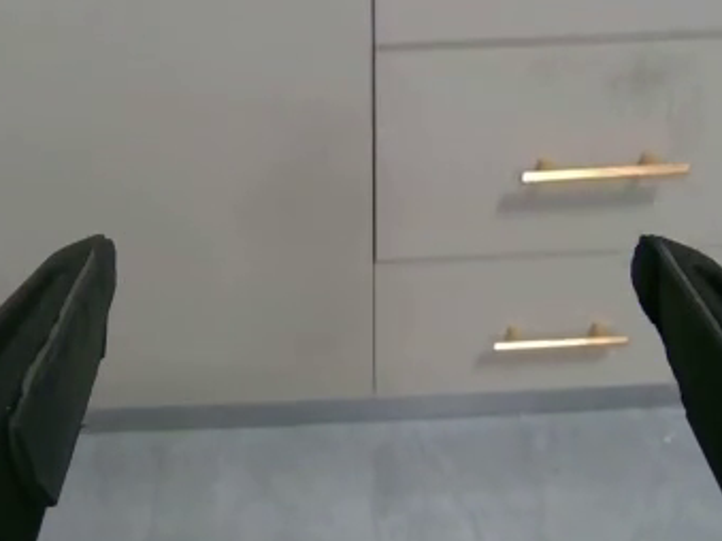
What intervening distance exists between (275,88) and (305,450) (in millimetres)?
505

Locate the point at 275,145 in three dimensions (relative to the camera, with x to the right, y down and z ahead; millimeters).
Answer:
(-76, -110, 612)

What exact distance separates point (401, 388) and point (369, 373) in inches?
1.92

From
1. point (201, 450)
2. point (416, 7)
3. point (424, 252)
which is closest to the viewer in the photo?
point (416, 7)

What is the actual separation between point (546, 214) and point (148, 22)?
1.317 ft

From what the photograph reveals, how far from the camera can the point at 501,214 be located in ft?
2.23

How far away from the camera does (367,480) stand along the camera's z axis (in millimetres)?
870

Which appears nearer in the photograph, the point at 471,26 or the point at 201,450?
the point at 471,26

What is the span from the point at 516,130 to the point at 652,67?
0.12m

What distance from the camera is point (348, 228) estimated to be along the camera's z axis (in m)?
0.68

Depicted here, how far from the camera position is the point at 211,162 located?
62.0 centimetres

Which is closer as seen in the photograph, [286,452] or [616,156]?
[616,156]

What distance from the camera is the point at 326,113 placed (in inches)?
23.40

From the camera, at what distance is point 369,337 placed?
787mm

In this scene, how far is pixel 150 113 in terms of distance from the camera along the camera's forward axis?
0.58 metres

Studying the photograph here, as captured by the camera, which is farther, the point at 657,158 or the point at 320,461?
the point at 320,461

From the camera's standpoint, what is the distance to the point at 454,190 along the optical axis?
0.66 m

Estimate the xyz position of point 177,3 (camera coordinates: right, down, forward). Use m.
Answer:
(-0.140, -0.204, 0.523)

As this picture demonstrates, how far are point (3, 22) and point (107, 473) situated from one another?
0.57m

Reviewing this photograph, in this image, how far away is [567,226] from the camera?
27.48 inches

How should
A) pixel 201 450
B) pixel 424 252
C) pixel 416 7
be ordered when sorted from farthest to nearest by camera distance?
1. pixel 201 450
2. pixel 424 252
3. pixel 416 7

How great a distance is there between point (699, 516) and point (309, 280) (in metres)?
0.55

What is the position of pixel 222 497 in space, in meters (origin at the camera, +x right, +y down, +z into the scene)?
(-0.172, 0.281, 0.853)
